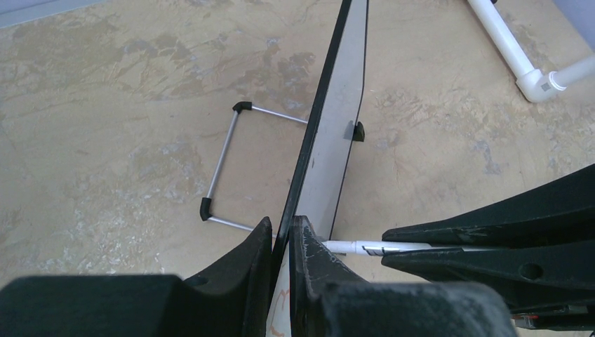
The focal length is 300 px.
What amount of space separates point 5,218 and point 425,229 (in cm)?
40.1

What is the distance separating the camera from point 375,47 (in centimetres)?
46.0

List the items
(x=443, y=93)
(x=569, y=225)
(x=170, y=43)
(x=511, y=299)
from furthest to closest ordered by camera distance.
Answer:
(x=443, y=93) > (x=170, y=43) > (x=511, y=299) > (x=569, y=225)

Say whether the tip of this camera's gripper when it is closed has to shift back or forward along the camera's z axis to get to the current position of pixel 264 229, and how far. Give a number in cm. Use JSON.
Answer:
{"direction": "back", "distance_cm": 2.9}

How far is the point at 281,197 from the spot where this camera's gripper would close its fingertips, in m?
0.220

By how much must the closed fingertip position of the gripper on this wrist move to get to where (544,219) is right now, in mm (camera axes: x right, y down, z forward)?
(134, 1, 6)

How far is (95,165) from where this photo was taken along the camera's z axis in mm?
337

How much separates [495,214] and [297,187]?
0.117 meters

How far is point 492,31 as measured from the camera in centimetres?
49.1

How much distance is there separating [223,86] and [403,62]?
27.5 centimetres

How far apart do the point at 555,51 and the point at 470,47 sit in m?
0.178

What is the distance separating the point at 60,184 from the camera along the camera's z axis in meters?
0.325

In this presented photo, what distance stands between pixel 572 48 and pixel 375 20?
0.387 metres

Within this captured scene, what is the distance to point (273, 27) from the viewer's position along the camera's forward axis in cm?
43.4

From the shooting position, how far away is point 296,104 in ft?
1.333

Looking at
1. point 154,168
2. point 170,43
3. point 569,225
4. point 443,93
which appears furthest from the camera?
point 443,93

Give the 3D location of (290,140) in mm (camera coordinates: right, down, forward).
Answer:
(-16, -39, 390)

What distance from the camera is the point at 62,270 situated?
30.3cm

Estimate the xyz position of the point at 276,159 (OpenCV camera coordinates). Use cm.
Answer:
(-3.3, -1.4, 37.9)

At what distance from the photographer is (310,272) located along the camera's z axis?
0.080 m

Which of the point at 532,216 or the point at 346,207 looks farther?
the point at 346,207

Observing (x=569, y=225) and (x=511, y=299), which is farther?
(x=511, y=299)

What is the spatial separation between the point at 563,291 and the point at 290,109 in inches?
12.84

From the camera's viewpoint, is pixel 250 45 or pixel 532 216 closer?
pixel 532 216

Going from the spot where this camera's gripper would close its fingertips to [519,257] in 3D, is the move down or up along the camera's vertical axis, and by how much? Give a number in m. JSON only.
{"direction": "down", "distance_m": 0.020}

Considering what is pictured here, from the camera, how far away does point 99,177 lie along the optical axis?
33.4cm

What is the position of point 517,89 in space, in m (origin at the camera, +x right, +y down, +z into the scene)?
(0.355, -0.135, 0.491)
